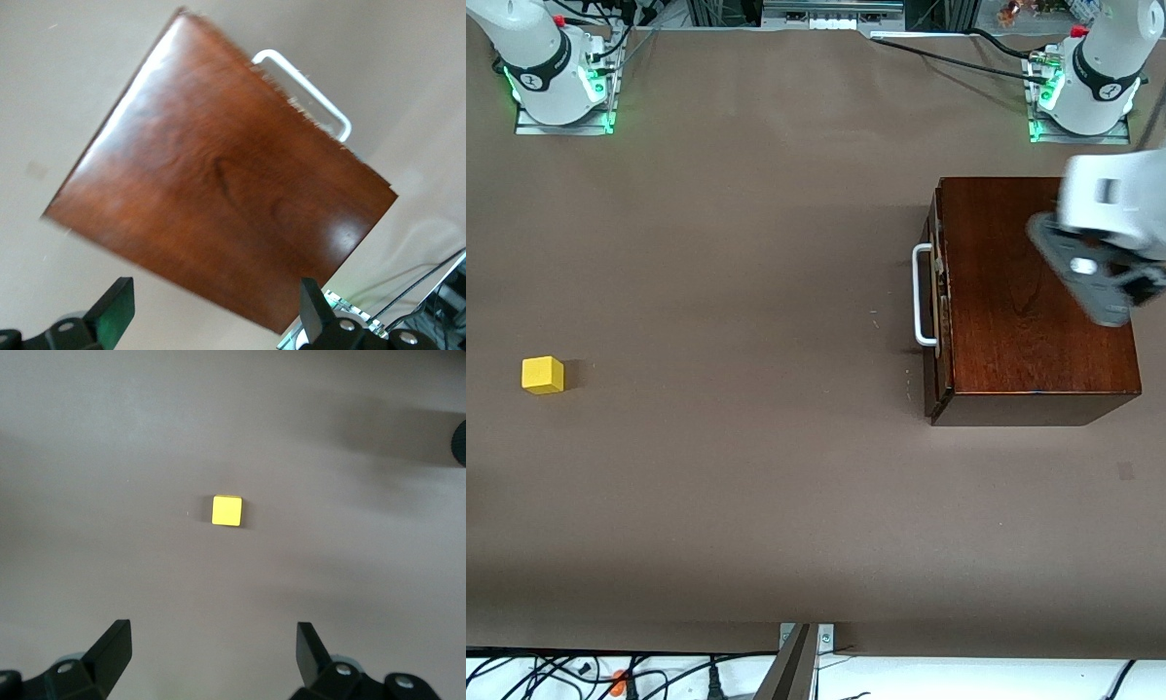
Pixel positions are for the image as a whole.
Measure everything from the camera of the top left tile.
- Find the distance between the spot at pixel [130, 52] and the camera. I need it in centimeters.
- ~45 cm
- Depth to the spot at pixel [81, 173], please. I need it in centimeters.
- ~29 cm
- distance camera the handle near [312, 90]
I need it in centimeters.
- ~52 cm
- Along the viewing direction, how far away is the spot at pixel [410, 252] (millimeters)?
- ~677 mm
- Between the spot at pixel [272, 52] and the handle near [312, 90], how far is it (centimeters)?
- ~10 cm
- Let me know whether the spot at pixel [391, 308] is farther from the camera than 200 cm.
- no
